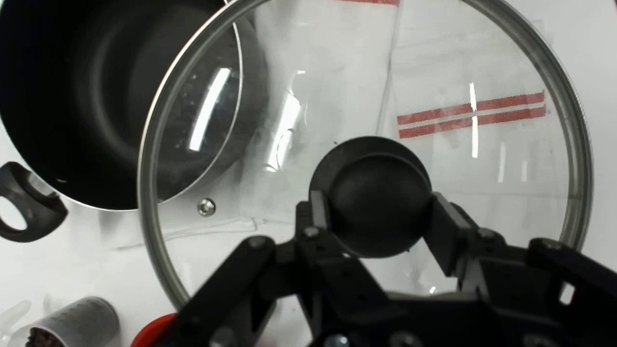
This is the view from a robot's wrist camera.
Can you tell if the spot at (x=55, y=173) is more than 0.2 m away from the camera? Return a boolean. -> True
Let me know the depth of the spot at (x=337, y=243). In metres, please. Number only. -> 0.120
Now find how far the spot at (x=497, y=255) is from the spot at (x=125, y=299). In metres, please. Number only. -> 0.481
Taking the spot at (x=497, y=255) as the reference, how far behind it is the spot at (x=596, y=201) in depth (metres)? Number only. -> 0.249
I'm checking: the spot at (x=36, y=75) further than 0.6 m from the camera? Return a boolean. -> False
